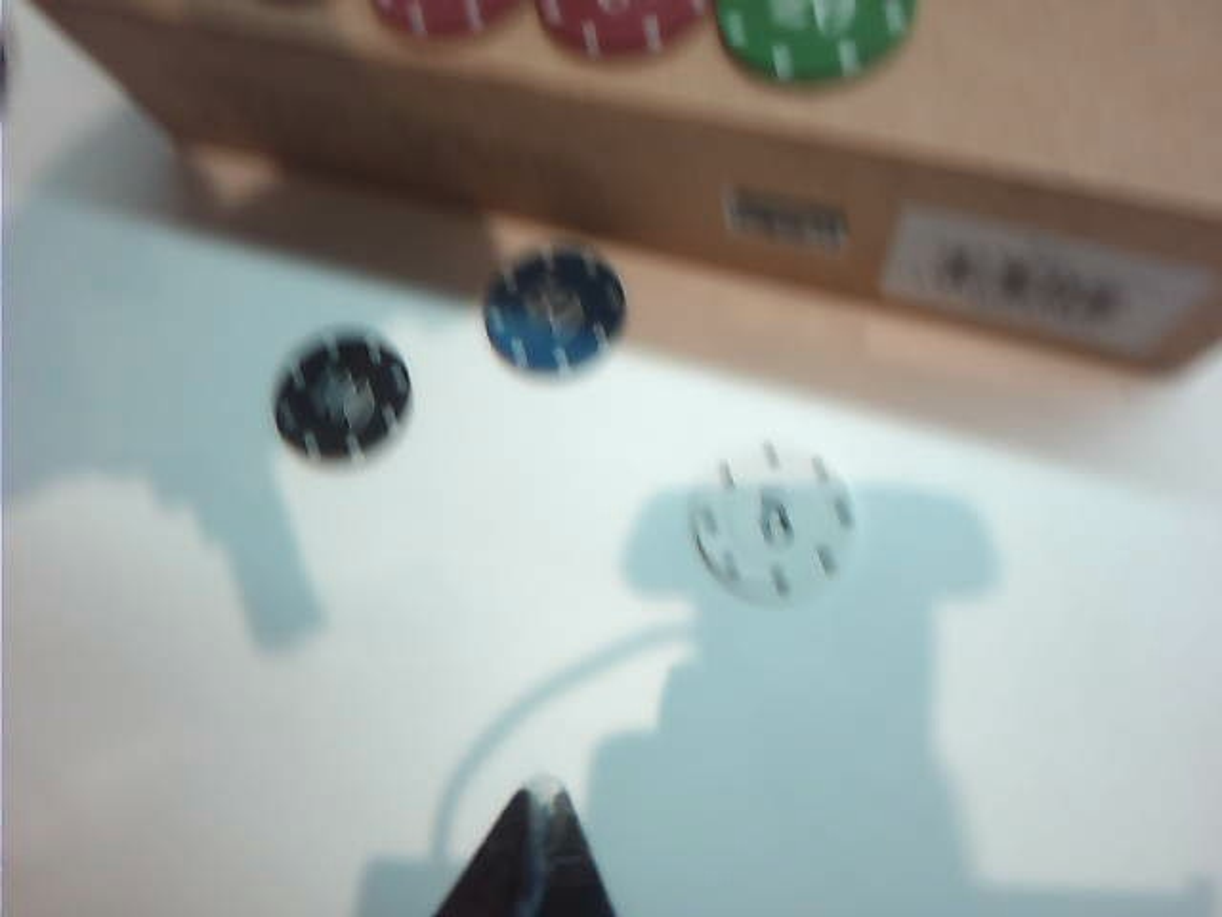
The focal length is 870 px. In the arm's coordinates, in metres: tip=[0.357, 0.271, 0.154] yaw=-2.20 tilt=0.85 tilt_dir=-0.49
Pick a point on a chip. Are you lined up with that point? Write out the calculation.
Chip: at (791, 39)
Going straight down, the gripper lands at: (665, 750)
Offset right in the picture ≈ 0.032 m
Offset up in the picture ≈ 0.135 m
Picture right, in the arm's axes = (cos(yaw), sin(yaw)) = (cos(-2.20), sin(-2.20)) = (-0.589, -0.808)
Picture up, in the arm's axes = (-sin(yaw), cos(yaw)) = (0.808, -0.589)
Move = offset right × picture right + offset up × picture up = 0.032 × (-0.589, -0.808) + 0.135 × (0.808, -0.589) = (0.090, -0.105) m
New position = tip + move = (0.357, 0.271) + (0.090, -0.105) = (0.447, 0.166) m
Length of the move = √(0.090² + (-0.105)²) = 0.138 m
Lined up (within 0.02 m)? 0.138 ≥ 0.02, so no
